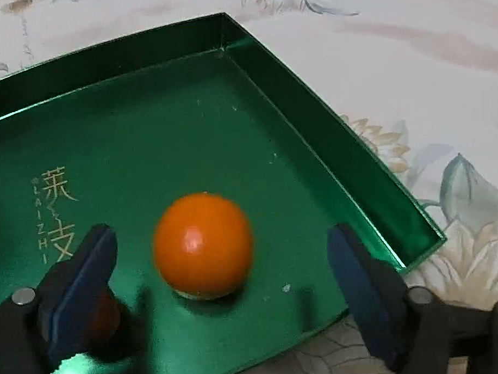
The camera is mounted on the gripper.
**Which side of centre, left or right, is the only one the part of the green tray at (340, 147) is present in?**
Right.

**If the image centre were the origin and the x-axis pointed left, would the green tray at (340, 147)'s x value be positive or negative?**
Negative.

